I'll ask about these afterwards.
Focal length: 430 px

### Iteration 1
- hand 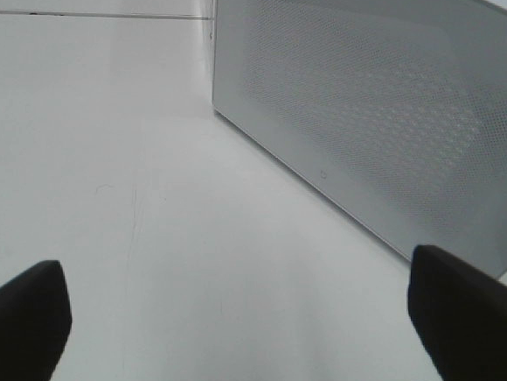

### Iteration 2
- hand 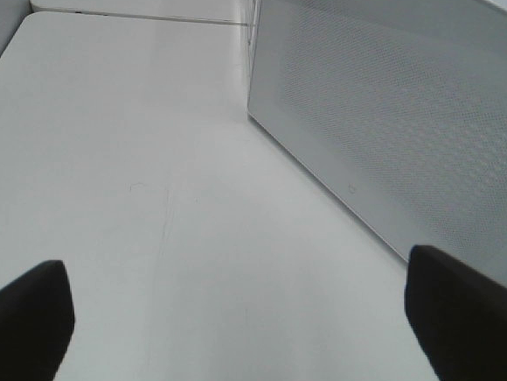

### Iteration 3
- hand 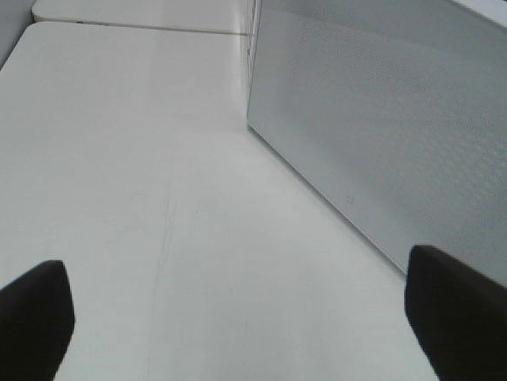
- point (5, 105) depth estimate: 53.9 centimeters
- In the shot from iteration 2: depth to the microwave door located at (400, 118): 35.4 centimeters
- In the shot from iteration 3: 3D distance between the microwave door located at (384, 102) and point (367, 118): 2.6 centimeters
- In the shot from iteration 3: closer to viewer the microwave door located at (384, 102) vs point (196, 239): the microwave door located at (384, 102)
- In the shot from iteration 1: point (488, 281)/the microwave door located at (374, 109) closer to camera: point (488, 281)
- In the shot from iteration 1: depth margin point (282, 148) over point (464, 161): 16.4 centimeters
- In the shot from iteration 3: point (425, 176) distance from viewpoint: 35.7 centimeters
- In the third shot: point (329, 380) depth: 35.7 centimeters
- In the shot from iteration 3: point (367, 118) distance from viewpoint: 38.1 centimeters
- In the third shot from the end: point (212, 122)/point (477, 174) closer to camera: point (477, 174)
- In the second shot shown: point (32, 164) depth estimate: 46.5 centimeters
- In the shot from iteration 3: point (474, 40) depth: 27.9 centimeters
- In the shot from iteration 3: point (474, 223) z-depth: 33.8 centimeters
